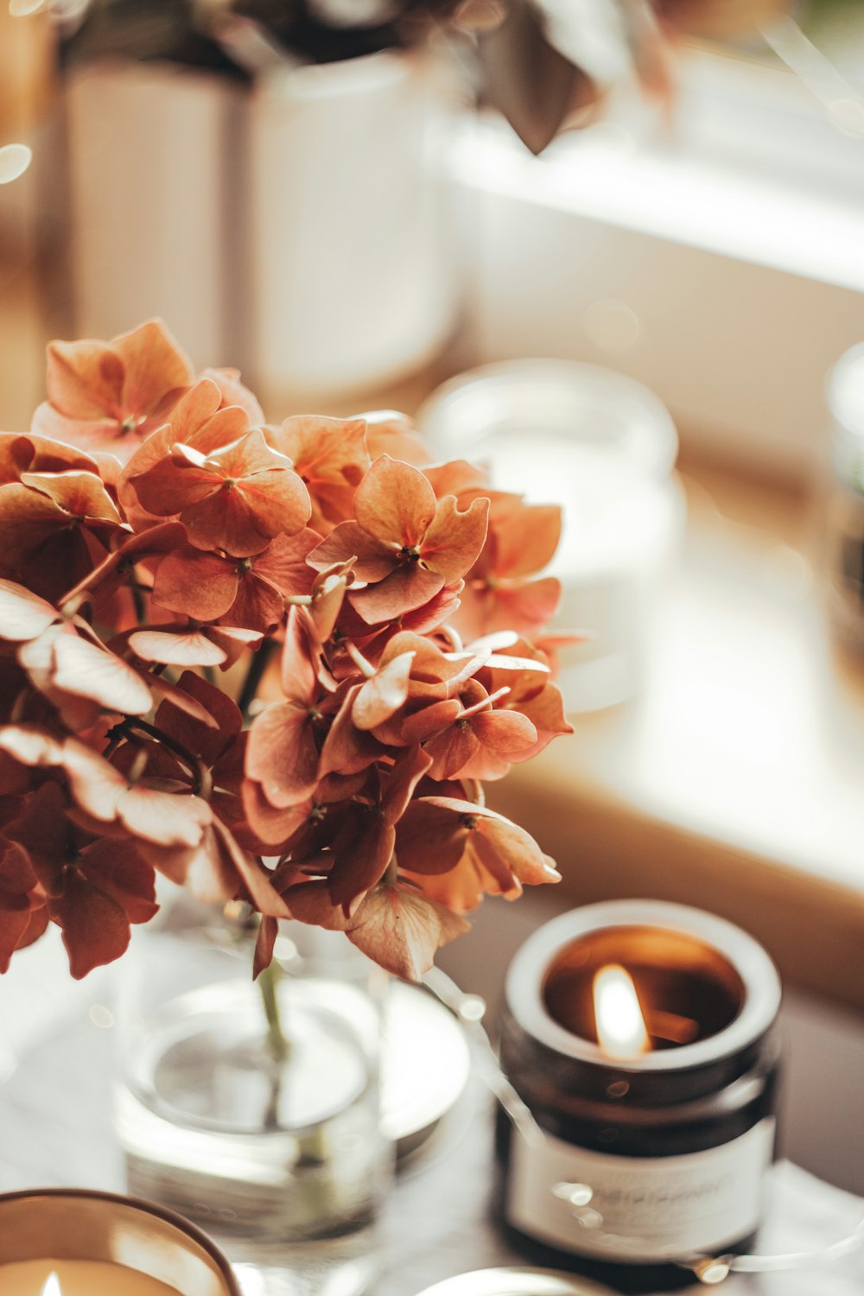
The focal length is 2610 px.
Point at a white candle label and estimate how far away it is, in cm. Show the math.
Location: (638, 1197)
Edges: (506, 1203), (763, 1190)
Size in pixels = sqrt((763 - 506)**2 + (1203 - 1190)**2) = 257 px
Actual size ~ 6.1 cm
Depth = focal length * actual size / size in pixels = 2610 * 6.1 / 257 = 61.9 cm
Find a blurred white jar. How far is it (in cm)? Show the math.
Location: (594, 490)
Edges: (524, 360), (638, 687)
Size in pixels = sqrt((638 - 524)**2 + (687 - 360)**2) = 346 px
Actual size ~ 11.0 cm
Depth = focal length * actual size / size in pixels = 2610 * 11.0 / 346 = 83.0 cm
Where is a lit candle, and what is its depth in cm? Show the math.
Location: (640, 1088)
Edges: (628, 1290), (651, 901)
Size in pixels = sqrt((651 - 628)**2 + (1290 - 901)**2) = 390 px
Actual size ~ 9.3 cm
Depth = focal length * actual size / size in pixels = 2610 * 9.3 / 390 = 62.2 cm
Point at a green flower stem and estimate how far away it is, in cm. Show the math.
Location: (274, 1013)
Edges: (271, 962), (279, 1063)
Size in pixels = sqrt((279 - 271)**2 + (1063 - 962)**2) = 101 px
Actual size ~ 2.4 cm
Depth = focal length * actual size / size in pixels = 2610 * 2.4 / 101 = 62.0 cm
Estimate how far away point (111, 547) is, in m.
0.519
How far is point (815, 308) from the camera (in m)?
0.903
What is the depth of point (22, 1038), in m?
0.716
